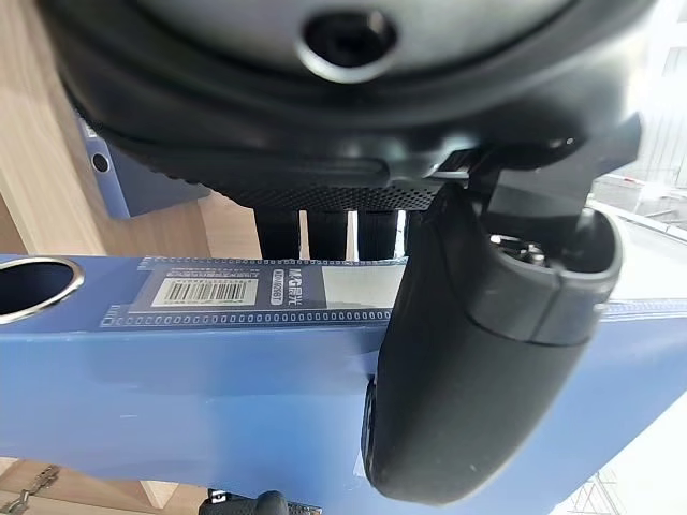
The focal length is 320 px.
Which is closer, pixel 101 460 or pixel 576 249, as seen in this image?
pixel 576 249

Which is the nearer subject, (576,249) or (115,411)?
(576,249)

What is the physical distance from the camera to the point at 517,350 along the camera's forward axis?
6.4 cm

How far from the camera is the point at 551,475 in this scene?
18.4 cm

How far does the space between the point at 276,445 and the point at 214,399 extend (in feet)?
0.159

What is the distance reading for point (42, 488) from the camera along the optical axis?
2.002ft

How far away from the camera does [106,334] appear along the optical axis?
0.097 meters

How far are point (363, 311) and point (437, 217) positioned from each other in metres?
0.047

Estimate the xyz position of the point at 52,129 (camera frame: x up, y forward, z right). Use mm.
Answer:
(180, 412, -392)

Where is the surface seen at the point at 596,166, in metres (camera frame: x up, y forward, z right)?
(0.020, 0.062, 0.045)

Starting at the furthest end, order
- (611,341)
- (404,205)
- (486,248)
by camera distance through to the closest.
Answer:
(611,341)
(404,205)
(486,248)

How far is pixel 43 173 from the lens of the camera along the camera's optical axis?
40.5 centimetres

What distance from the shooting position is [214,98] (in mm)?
54

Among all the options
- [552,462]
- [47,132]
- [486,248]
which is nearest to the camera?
[486,248]

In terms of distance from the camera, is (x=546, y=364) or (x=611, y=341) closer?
(x=546, y=364)

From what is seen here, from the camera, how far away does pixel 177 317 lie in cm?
10.2

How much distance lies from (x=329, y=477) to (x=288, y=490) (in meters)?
0.023

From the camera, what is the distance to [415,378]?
0.078 m

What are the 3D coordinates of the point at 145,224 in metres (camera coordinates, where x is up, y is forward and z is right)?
(0.079, 0.567, -0.371)

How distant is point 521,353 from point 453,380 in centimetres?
1.6

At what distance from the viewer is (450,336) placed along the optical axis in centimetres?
6.9

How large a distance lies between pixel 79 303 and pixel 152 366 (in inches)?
1.18

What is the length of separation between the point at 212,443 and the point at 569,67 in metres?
0.182
